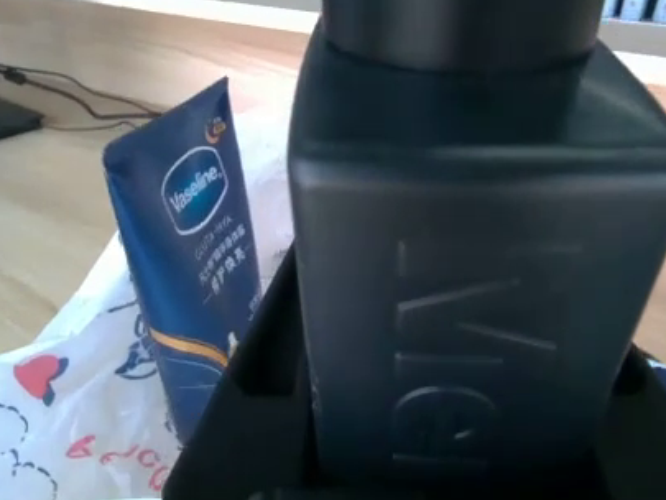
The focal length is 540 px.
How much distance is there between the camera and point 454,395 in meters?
0.06

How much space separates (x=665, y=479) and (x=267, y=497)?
1.98 inches

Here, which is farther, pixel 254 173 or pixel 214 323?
pixel 254 173

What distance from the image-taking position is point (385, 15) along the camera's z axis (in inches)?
2.20

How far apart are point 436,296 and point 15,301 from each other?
1.340 ft

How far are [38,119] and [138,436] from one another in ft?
1.79

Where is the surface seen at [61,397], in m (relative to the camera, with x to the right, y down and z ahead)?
(-0.121, 0.067, 0.254)

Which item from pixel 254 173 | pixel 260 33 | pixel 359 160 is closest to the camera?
pixel 359 160

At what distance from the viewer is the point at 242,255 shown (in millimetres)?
252

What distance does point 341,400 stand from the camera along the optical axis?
0.218ft

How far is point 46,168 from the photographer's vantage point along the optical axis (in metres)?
0.57

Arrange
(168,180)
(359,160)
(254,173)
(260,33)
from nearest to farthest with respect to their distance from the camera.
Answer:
(359,160), (168,180), (254,173), (260,33)

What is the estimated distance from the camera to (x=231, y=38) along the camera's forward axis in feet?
1.95

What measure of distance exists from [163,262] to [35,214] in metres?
0.35

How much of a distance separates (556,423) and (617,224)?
0.03 meters

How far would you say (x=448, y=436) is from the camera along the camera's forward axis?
6.9 centimetres

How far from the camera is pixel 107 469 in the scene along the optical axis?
245 millimetres

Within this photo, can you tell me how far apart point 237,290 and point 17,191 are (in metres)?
0.39

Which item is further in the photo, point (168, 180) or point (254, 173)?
point (254, 173)

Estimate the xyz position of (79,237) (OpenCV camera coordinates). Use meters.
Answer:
(-0.205, -0.010, 0.461)

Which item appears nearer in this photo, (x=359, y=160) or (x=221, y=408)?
(x=359, y=160)

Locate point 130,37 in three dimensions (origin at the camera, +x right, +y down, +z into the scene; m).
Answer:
(-0.242, -0.258, 0.678)

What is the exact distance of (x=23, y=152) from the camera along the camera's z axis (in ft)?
2.01
